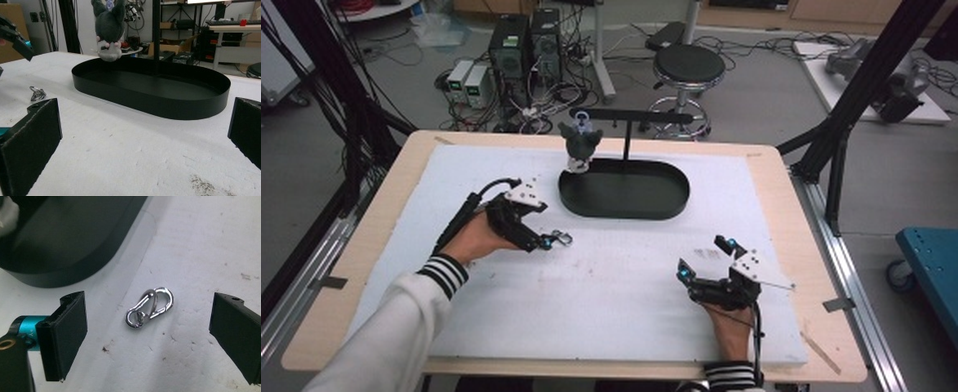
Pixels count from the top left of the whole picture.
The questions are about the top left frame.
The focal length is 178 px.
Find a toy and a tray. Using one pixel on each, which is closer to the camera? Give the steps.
Toy: at (108, 28), depth ~ 34.8 cm
Tray: at (198, 107), depth ~ 21.8 cm
Compare the depths: 21.8 < 34.8
Closer to the camera: tray
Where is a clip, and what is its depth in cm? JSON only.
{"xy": [36, 93], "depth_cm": 31.1}
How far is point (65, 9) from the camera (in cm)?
133.0
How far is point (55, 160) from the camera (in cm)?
17.7
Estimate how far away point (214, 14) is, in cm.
262.2
